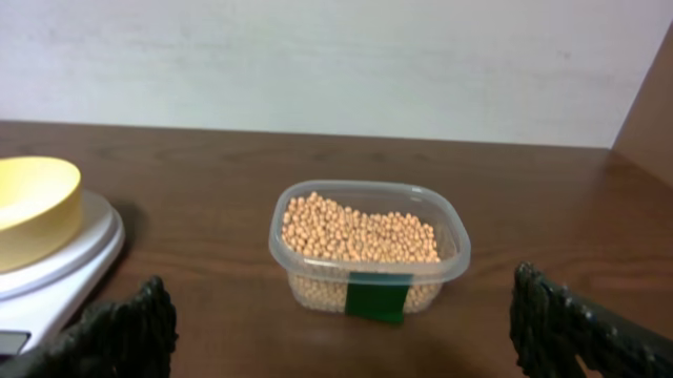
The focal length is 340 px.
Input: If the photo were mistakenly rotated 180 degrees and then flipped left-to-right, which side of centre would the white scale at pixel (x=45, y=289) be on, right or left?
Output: left
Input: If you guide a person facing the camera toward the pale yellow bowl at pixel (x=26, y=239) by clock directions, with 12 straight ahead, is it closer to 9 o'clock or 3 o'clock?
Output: 3 o'clock
